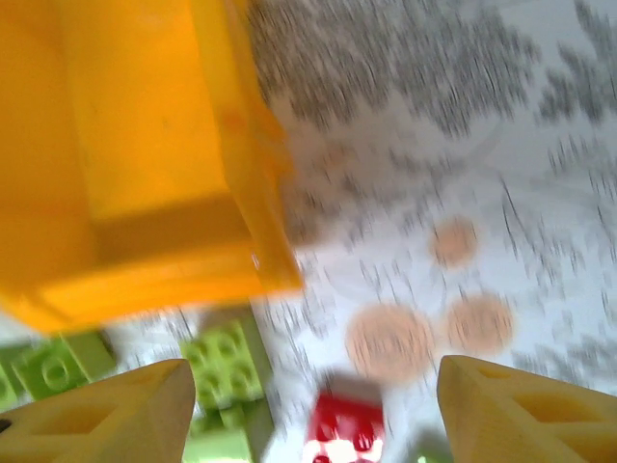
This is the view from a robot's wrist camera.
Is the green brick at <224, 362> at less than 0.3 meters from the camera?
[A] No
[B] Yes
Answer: [B] Yes
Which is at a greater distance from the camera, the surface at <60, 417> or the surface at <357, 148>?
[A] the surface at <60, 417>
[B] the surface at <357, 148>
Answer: [B] the surface at <357, 148>
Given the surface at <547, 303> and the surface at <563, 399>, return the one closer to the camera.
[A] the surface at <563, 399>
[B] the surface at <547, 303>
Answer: [A] the surface at <563, 399>
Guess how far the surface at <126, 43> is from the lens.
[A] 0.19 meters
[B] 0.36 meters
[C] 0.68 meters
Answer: [A] 0.19 meters
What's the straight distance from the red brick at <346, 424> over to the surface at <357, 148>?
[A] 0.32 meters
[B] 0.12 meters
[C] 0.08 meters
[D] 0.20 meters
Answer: [B] 0.12 meters
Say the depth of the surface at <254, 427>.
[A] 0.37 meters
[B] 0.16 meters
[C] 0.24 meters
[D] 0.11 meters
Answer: [B] 0.16 meters
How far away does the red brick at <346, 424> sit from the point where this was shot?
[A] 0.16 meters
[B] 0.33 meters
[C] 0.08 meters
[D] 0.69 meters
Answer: [A] 0.16 meters
